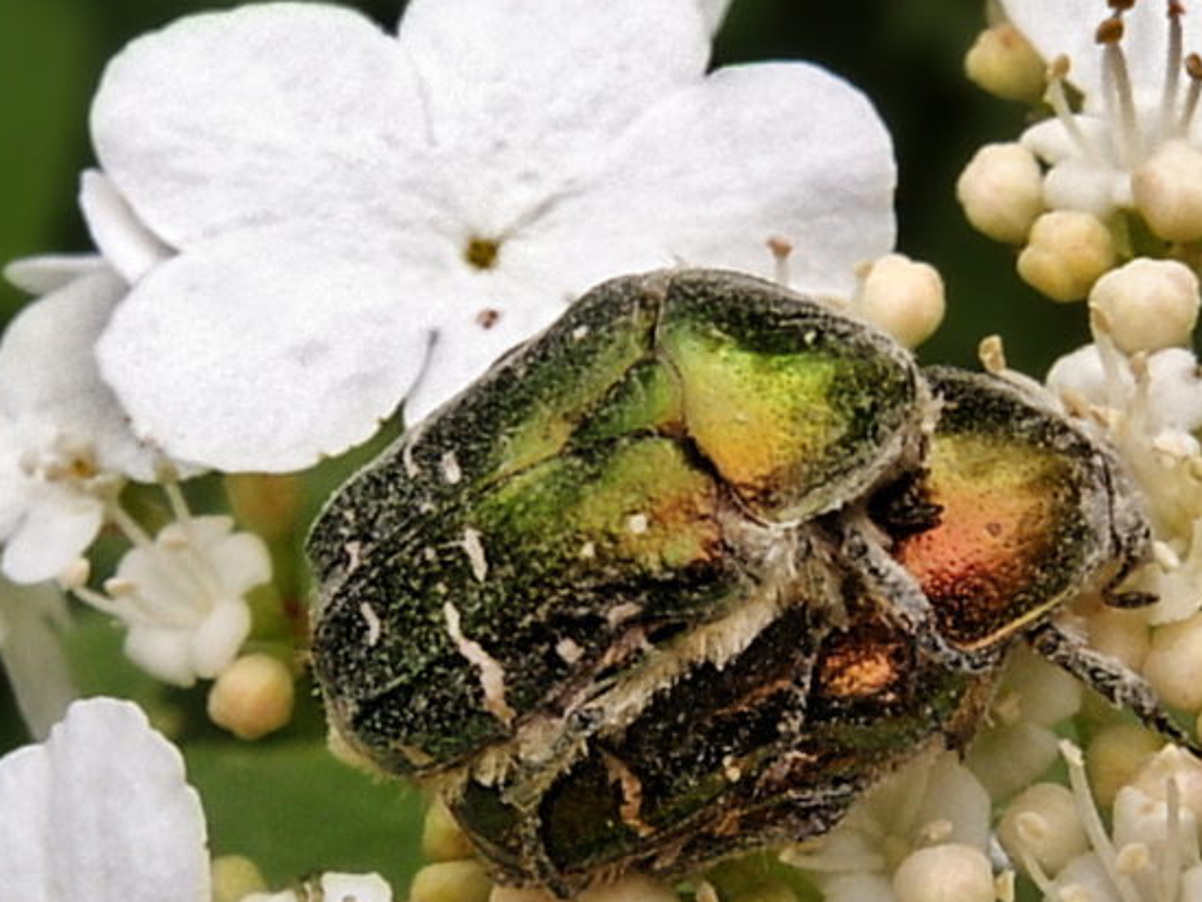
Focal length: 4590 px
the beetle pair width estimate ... 1.3 cm.
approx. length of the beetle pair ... 1.9 cm.
